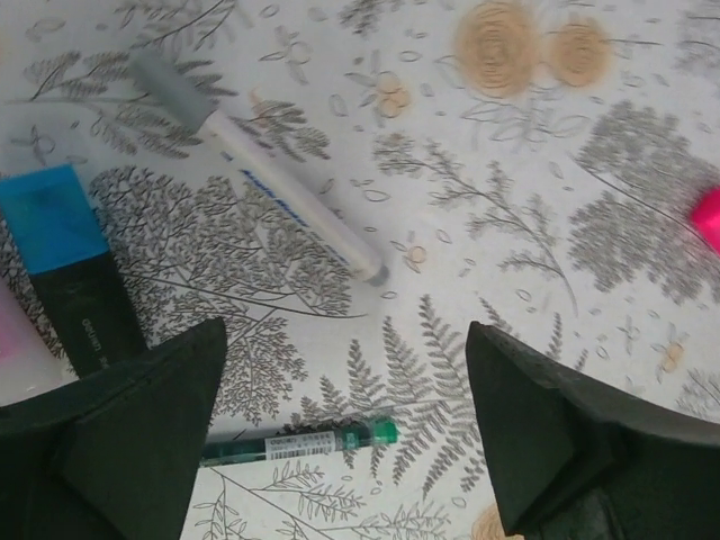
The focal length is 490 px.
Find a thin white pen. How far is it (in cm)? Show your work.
Location: (156, 75)
Edges: (133, 54), (384, 283)
Size in the image = √((384 − 133)² + (283 − 54)²) = 340 px
Real size ≈ 12.9 cm
Distance = focal length × real size / size in the image = 490 × 12.9 / 340 = 18.6 cm
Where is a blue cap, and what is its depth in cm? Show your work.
Location: (41, 197)
Edges: (30, 174), (70, 265)
Size in the image = √((70 − 30)² + (265 − 174)²) = 99 px
Real size ≈ 3.2 cm
Distance = focal length × real size / size in the image = 490 × 3.2 / 99 = 15.8 cm
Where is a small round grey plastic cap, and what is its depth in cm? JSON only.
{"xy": [378, 280], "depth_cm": 21.0}
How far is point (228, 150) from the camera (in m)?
0.175
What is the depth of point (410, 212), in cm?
20.8
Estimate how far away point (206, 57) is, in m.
0.177
